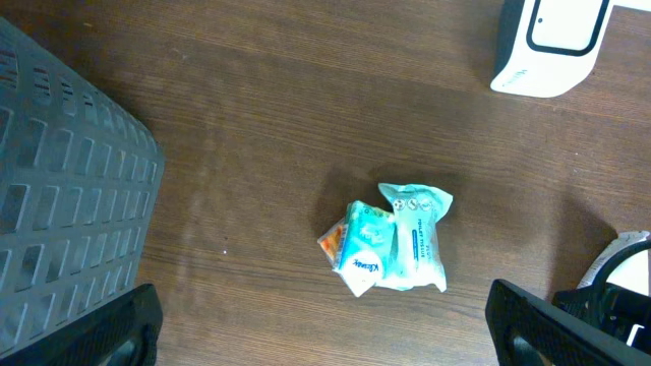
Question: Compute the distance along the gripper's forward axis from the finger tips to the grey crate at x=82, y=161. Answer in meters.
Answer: 0.142 meters

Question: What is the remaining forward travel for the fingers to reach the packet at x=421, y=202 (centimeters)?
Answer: 23.6 centimeters

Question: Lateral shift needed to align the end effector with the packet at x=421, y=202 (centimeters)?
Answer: 10.2 centimeters right

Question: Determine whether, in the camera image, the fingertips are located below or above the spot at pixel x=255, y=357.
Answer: above

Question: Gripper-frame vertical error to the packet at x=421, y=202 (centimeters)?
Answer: 10.1 centimeters down

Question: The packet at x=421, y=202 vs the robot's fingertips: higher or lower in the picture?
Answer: higher

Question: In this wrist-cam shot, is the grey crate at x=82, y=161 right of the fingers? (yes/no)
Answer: no

